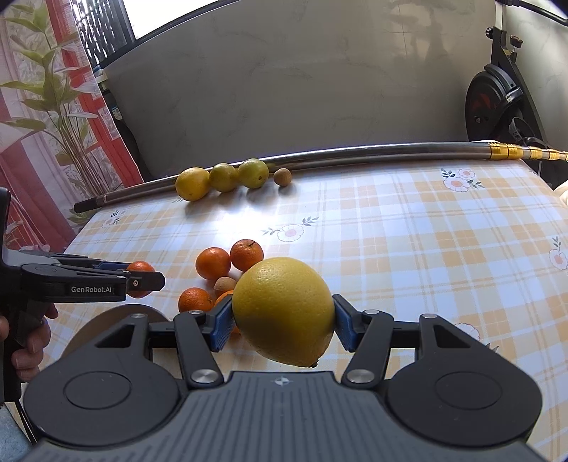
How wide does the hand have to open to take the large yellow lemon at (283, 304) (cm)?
approx. 4.7 cm
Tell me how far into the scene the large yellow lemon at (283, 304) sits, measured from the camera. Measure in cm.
approx. 10.6 cm
